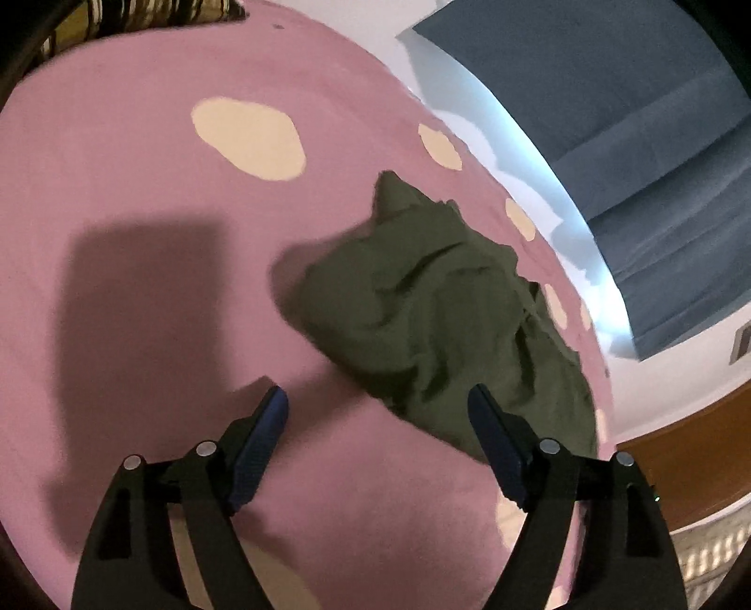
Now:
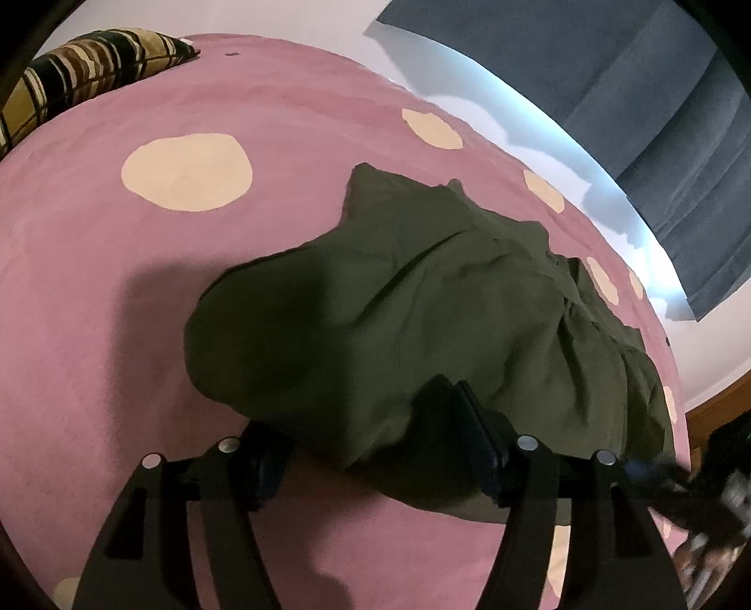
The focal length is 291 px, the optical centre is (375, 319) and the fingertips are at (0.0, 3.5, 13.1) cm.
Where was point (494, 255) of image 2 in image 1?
[480, 266]
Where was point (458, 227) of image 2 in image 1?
[456, 240]
